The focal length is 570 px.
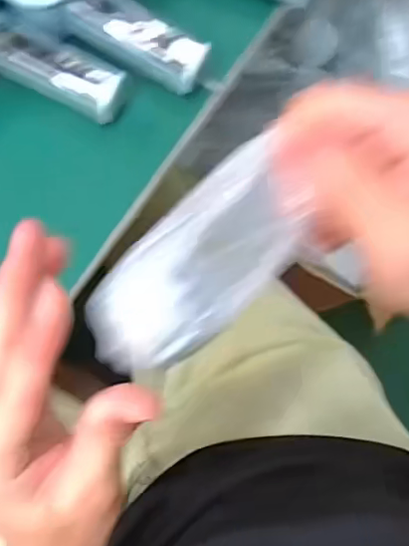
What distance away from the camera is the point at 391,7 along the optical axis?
752 mm

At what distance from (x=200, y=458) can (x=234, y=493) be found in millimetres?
56

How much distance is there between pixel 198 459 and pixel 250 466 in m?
0.05

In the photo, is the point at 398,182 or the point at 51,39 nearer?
the point at 398,182

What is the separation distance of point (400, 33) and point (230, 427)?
0.56 meters

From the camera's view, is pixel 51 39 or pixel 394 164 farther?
pixel 51 39

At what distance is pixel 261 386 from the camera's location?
0.48 metres

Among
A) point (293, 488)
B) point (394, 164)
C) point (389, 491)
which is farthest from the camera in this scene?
point (293, 488)

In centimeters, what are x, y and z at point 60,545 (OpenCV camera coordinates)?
(-5.9, 11.2, 22.6)

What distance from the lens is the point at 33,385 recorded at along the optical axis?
0.20 m

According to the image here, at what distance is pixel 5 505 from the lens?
0.695 ft

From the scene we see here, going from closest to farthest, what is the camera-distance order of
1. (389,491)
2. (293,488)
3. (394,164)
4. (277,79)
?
1. (394,164)
2. (389,491)
3. (293,488)
4. (277,79)

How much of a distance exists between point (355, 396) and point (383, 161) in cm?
29.9

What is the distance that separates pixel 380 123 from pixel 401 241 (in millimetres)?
42

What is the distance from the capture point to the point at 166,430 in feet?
1.49

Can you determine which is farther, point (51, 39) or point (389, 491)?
point (51, 39)

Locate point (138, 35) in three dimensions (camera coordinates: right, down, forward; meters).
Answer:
(-0.048, -0.171, 0.428)

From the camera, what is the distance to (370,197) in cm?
21.2

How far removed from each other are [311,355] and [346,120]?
31.3cm

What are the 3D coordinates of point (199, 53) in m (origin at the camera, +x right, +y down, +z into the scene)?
(-0.004, -0.152, 0.414)

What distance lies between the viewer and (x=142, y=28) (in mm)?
428

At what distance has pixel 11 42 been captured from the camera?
0.41m

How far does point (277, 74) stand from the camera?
744 mm
